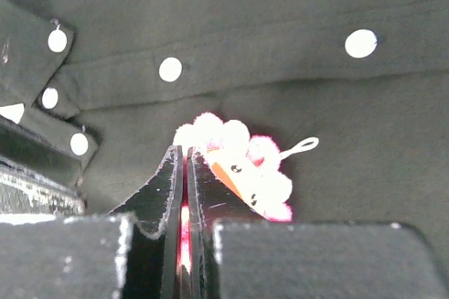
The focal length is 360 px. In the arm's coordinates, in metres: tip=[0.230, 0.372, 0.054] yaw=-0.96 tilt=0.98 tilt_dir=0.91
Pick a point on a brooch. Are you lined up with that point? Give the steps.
Brooch: at (250, 163)
Where the gripper would land, going straight down: (214, 149)
Offset right in the picture ≈ 0.021 m
Offset up in the picture ≈ -0.005 m
Picture right, in the arm's axes = (cos(yaw), sin(yaw)) = (cos(-0.96), sin(-0.96)) = (0.574, -0.819)
Picture up, in the arm's axes = (-sin(yaw), cos(yaw)) = (0.819, 0.574)
Move = offset right * picture right + offset up * picture up = 0.021 * (0.574, -0.819) + (-0.005) * (0.819, 0.574) = (0.008, -0.020) m
New position = tip + move = (0.230, 0.372) + (0.008, -0.020) = (0.238, 0.352) m
Length of the move = sqrt(0.008^2 + (-0.020)^2) = 0.022 m
Lined up (within 0.02 m)? 0.022 >= 0.02, so no
